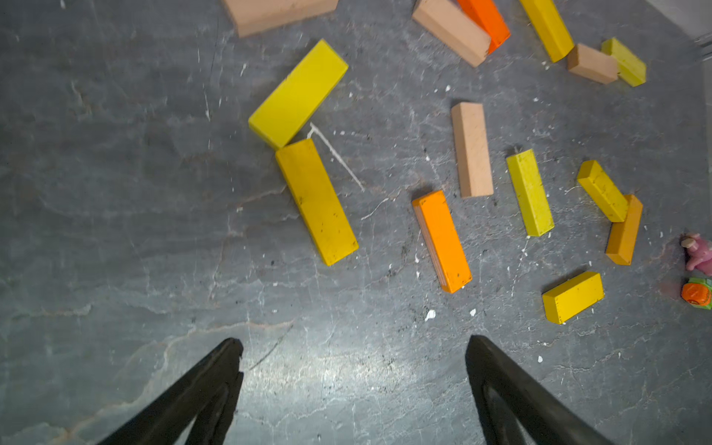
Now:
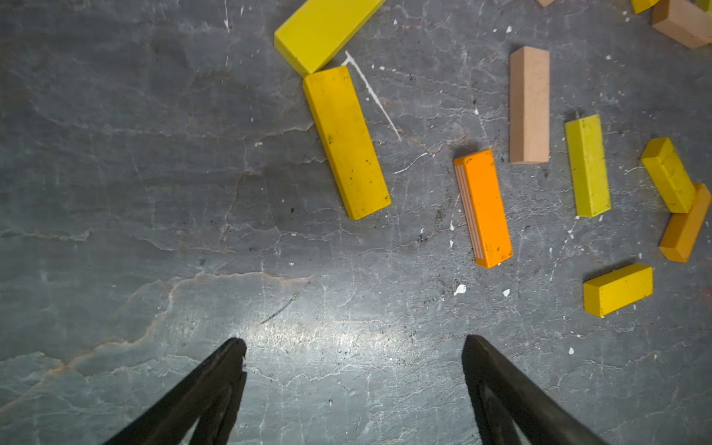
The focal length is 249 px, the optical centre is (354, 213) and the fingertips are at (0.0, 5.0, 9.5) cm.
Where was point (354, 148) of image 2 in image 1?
[322, 205]
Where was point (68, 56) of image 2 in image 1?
[72, 157]
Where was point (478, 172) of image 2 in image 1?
[432, 210]
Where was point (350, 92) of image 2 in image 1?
[316, 159]
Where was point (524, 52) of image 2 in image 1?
[460, 107]
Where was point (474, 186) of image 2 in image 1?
[431, 223]
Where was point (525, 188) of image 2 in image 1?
[478, 218]
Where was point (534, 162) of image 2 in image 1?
[481, 196]
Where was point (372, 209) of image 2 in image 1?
[342, 255]
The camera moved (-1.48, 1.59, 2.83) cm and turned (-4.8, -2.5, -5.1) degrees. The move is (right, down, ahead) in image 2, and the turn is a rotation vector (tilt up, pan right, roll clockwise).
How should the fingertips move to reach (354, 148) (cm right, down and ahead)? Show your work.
In image 1: (322, 205)
Lens distortion: small, but non-square pixels can throw off triangulation
Depth ≈ 16.4 cm
Right of the camera ≈ 0.0 cm
Down from the camera ≈ -4.0 cm
Offset = (right, down, depth) − fingertips = (0.0, -4.0, 16.4) − (0.0, 5.0, 9.5) = (0.0, -9.0, 6.9) cm
Would the fingertips close on that exact spot? no
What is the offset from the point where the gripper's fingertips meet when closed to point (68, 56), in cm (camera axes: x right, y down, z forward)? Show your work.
In image 1: (72, 157)
Lens distortion: small, but non-square pixels can throw off triangulation
Depth ≈ 12.9 cm
Right of the camera ≈ -14.9 cm
Down from the camera ≈ -7.6 cm
Offset = (right, down, depth) − fingertips = (-14.9, -7.6, 12.9) − (0.0, 5.0, 9.5) = (-14.9, -12.6, 3.4) cm
Would the fingertips close on that exact spot? no
